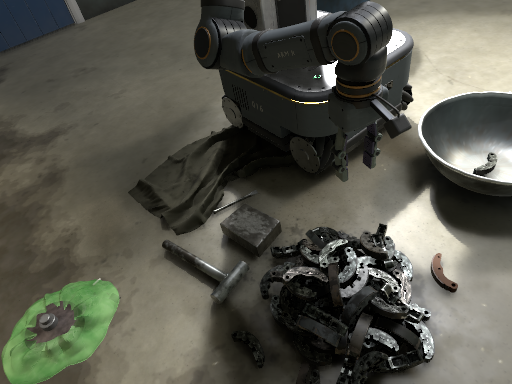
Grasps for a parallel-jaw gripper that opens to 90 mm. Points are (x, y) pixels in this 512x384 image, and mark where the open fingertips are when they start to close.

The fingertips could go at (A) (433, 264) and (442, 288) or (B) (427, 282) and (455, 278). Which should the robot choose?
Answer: B

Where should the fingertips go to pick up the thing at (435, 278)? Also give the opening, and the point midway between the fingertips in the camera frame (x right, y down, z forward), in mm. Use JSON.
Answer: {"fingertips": [[427, 276], [448, 273]], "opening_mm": 42, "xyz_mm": [369, 169, 778]}

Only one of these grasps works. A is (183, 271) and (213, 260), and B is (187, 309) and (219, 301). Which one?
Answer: A

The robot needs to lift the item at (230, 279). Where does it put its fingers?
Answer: [[192, 272], [204, 258]]

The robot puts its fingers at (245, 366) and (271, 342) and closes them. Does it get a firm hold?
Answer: Yes

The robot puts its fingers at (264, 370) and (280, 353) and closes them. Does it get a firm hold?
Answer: No

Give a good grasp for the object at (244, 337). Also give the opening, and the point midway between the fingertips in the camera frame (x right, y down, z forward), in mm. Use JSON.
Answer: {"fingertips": [[245, 352], [261, 337]], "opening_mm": 42, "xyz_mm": [-5, 293, 735]}

